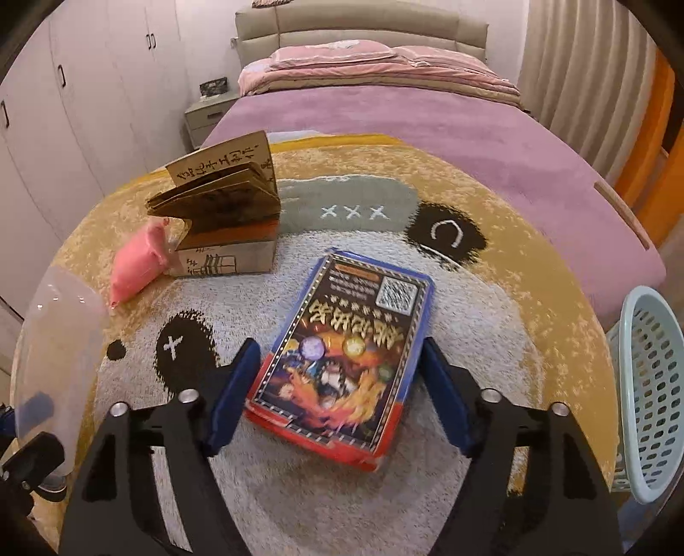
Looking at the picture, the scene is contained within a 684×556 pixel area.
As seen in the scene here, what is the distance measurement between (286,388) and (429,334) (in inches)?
2.85

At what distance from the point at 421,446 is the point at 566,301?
5.15 inches

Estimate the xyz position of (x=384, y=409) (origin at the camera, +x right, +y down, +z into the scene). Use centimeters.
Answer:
(1.6, 5.0, 9.1)

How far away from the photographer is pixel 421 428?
98mm

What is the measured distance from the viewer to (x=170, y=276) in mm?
149

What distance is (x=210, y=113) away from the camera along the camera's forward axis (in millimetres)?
1461

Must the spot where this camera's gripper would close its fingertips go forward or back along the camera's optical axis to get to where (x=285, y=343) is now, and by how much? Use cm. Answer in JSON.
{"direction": "back", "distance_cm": 2.2}

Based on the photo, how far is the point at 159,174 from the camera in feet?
0.745

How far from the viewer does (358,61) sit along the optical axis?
40.96 inches

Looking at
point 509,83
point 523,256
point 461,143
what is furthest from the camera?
point 509,83

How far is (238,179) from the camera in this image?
4.74 inches

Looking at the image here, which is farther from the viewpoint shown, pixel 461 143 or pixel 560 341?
pixel 461 143

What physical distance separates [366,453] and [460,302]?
0.091m

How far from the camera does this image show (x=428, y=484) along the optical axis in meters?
0.082

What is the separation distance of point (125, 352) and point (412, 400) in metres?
0.168

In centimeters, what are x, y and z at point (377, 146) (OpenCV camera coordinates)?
(3.3, -11.9, 21.8)

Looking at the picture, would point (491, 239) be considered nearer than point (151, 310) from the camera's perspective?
No

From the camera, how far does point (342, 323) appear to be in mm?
112

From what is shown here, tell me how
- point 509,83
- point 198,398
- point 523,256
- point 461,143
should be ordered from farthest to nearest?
point 509,83
point 461,143
point 523,256
point 198,398

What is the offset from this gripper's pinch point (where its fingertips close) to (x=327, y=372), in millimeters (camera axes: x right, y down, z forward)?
(-7, 1, -29)

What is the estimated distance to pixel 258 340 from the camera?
124 mm

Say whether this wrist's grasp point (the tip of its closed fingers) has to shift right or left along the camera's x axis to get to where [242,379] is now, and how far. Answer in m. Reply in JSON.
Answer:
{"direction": "left", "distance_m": 0.038}

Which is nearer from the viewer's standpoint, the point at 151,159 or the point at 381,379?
the point at 381,379

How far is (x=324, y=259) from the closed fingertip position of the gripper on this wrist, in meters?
0.047

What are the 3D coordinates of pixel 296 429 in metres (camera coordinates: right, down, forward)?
(-0.017, 0.057, 0.087)

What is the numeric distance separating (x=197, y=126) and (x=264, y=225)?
2.032 meters

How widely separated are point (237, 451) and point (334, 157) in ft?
0.720
